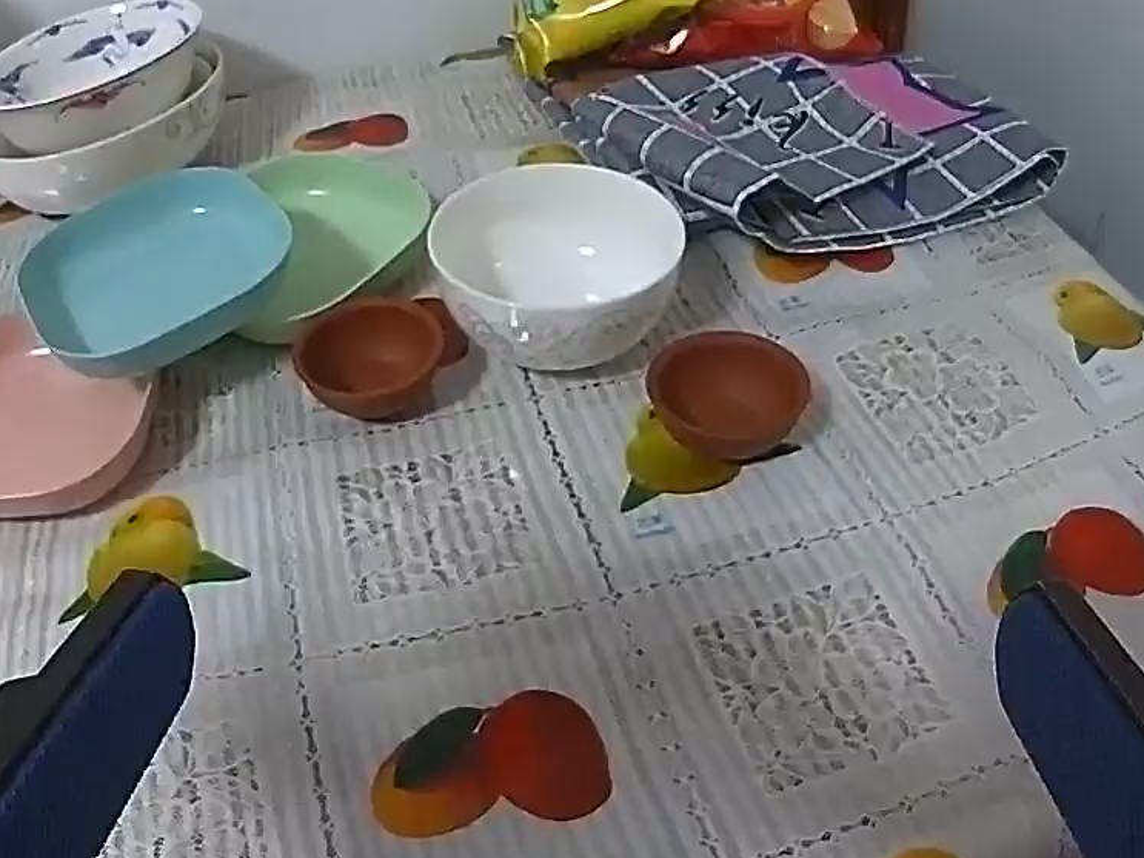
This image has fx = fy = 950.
The white bowl @ (556, 265) vs the small brown bowl @ (367, 355): which one is larger in actual size?
white bowl
So in this shot, is the white bowl @ (556, 265) right or left of the small brown bowl @ (367, 355)?
right
